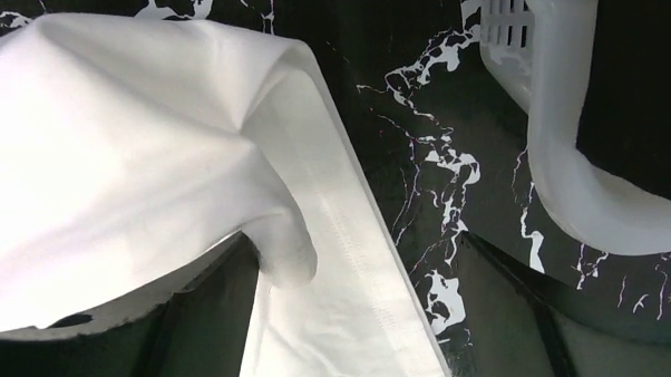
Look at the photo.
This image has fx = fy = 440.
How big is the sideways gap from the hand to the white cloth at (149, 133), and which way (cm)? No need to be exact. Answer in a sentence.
The lateral shift required before the jaws line up with the white cloth at (149, 133) is 7 centimeters to the left.
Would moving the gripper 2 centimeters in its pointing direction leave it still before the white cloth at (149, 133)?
yes
